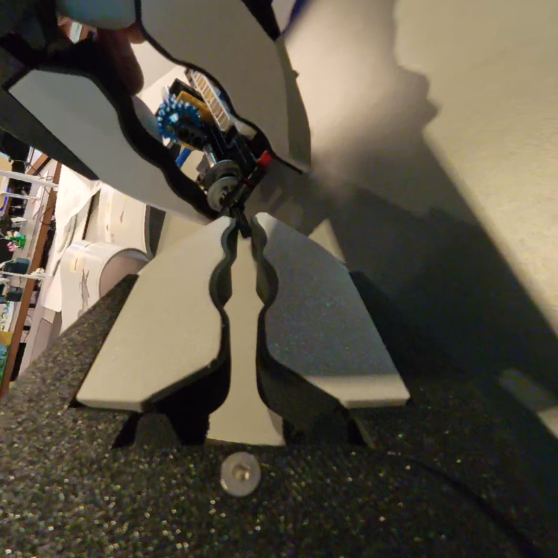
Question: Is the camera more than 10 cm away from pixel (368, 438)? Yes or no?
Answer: No

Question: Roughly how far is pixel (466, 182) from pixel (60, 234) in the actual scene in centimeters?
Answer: 52.2 cm

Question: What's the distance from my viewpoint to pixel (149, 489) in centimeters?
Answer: 5.0 cm

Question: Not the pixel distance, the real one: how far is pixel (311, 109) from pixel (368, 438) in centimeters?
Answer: 15.9 cm

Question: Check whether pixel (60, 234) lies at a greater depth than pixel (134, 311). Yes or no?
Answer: Yes

